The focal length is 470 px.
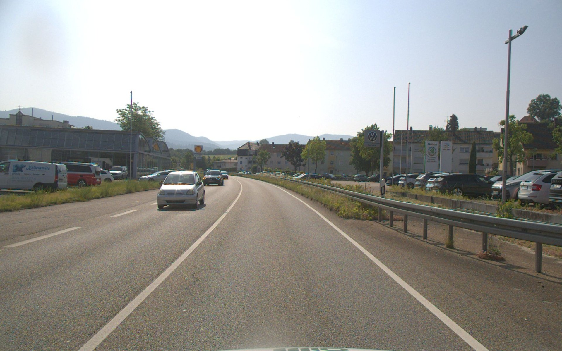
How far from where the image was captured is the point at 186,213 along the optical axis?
59.7ft

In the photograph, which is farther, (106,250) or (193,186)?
(193,186)

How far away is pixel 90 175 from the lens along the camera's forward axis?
126 ft

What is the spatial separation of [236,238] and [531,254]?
645 cm

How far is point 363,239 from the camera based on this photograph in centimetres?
1109

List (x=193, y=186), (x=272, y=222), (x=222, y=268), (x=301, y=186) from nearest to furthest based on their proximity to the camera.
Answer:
(x=222, y=268), (x=272, y=222), (x=193, y=186), (x=301, y=186)

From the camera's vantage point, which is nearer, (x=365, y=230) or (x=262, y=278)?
(x=262, y=278)

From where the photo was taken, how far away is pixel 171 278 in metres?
6.84

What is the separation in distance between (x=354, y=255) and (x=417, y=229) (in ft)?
18.7

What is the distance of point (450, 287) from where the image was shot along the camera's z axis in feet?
21.2

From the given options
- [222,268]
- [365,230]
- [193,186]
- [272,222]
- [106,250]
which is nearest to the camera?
[222,268]

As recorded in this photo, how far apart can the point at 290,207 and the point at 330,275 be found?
14288mm

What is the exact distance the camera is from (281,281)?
679cm

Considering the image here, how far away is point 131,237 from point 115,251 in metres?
2.18

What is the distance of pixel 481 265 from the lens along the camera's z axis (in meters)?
8.29

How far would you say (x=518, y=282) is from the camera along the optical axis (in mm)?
6907

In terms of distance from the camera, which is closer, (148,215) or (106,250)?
(106,250)

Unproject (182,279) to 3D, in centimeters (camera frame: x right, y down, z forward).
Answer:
(-148, 147, 679)

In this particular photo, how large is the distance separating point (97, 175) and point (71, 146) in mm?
33960

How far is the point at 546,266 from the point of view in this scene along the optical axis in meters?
8.51

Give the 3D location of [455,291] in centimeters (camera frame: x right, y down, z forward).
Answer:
(224, 150, 625)

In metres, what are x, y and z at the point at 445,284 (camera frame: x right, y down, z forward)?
(2.23, 1.49, 6.58)

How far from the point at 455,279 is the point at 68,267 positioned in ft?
20.0
